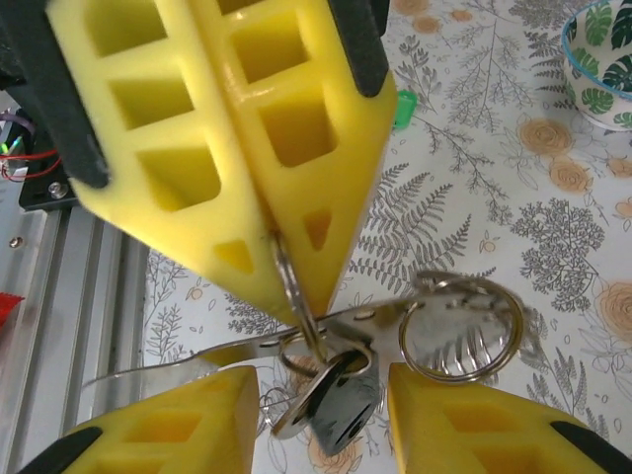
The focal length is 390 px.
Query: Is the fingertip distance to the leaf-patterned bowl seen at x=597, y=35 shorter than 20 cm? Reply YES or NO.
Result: NO.
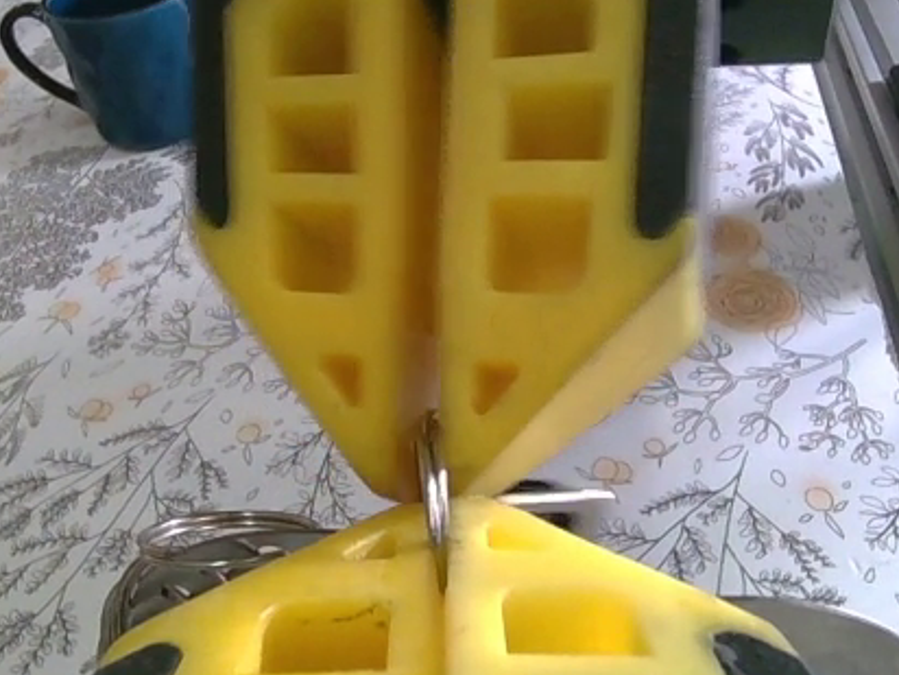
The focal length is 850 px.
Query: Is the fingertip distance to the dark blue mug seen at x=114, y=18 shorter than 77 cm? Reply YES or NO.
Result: YES.
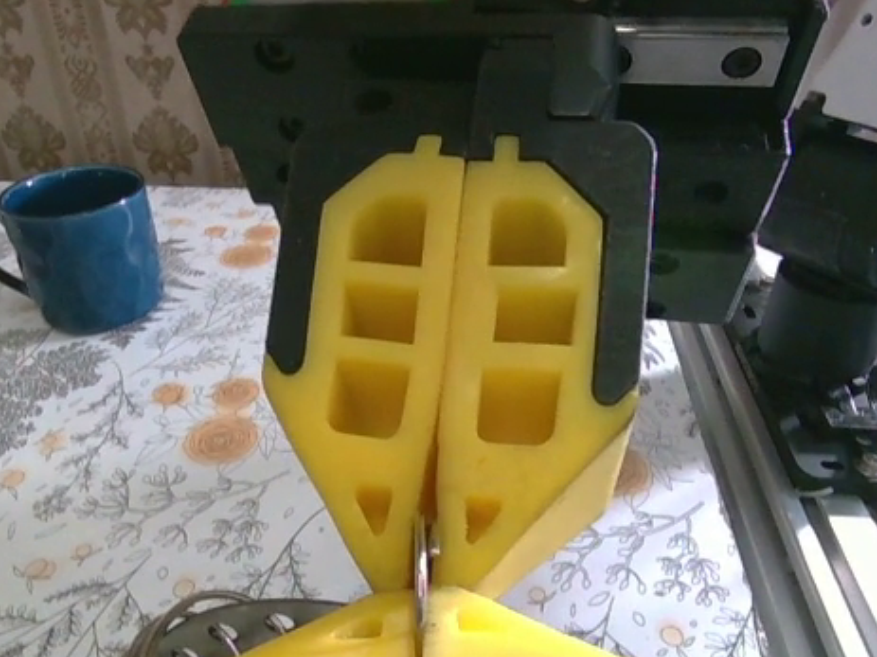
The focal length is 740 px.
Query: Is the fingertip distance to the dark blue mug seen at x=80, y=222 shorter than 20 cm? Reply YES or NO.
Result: NO.
